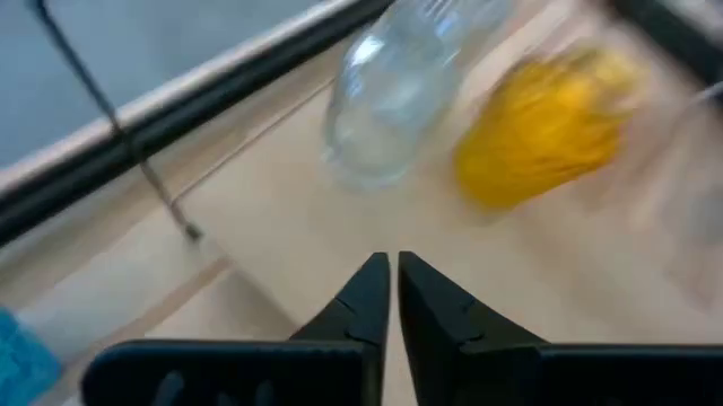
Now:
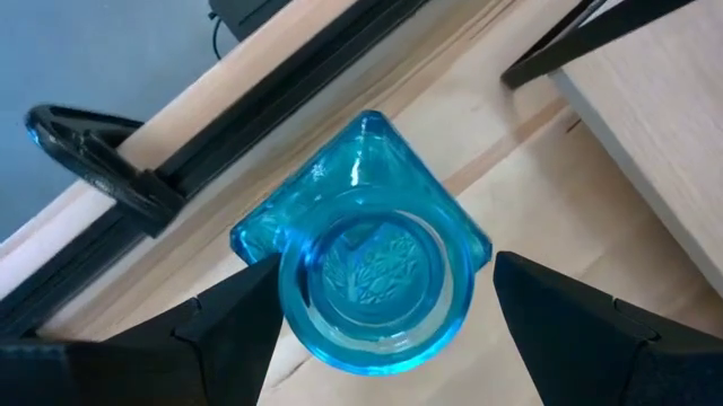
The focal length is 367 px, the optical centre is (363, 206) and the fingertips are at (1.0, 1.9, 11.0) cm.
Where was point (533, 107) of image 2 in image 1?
[212, 256]
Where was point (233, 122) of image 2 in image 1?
out of view
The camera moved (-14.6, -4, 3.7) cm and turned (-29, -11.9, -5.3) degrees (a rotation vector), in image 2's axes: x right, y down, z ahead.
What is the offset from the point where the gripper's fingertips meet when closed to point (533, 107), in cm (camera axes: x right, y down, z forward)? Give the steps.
In image 1: (212, 256)
Lens distortion: small
Corrected for the turn = (212, 256) rotated by (29, 11.9, 5.3) degrees = (294, 55)
Shift in x = 294 - 533 = -239 px
Pixels from centre = 294 - 363 = -69 px
Depth = (focal length × move right - pixels from centre × move ahead) / shift = (367 × (-14.6) - (-69) × 3.7) / (-239) = (-5358.2 - (-255.3)) / (-239) = -5102.9 / (-239) = 21.4 cm
Right of the camera = (x - centre x) × depth / focal length = (533 - 363) × 21.4 / 367 = 9.9 cm
Down from the camera = (y - centre y) × depth / focal length = (107 - 206) × 21.4 / 367 = -5.8 cm
Offset = (right, down, depth) - fingertips = (9.9, -5.8, 21.4) - (1.0, 1.9, 11.0) = (8.9, -7.7, 10.4) cm
Would closing now pinch that exact spot? no
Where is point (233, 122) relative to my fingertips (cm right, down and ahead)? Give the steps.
In image 1: out of view, so can't triangulate
Estimated depth ≈ 18.4 cm
Right of the camera = (x - centre x) × depth / focal length = (233 - 363) × 18.4 / 367 = -6.5 cm
Down from the camera = (y - centre y) × depth / focal length = (122 - 206) × 18.4 / 367 = -4.2 cm
Offset = (right, down, depth) - fingertips = (-6.5, -4.2, 18.4) - (1.0, 1.9, 11.0) = (-7.5, -6.1, 7.4) cm
Would closing now pinch that exact spot? no
